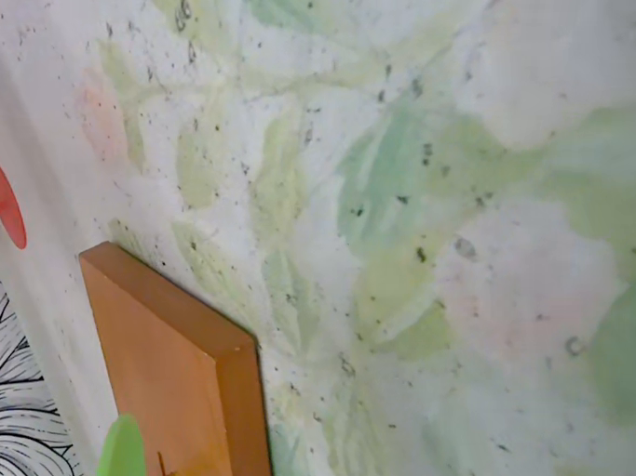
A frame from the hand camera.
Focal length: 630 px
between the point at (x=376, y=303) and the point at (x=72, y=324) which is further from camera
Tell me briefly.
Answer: The more distant is the point at (x=72, y=324).
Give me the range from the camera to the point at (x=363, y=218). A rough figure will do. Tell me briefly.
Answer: 18 cm or so.
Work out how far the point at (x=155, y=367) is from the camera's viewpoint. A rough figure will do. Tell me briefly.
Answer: Approximately 27 cm.
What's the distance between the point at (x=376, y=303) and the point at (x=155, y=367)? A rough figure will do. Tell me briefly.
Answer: Approximately 13 cm.
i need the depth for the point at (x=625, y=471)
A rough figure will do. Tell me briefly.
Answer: I'd say 15 cm.
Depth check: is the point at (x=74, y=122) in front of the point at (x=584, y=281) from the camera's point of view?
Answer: no
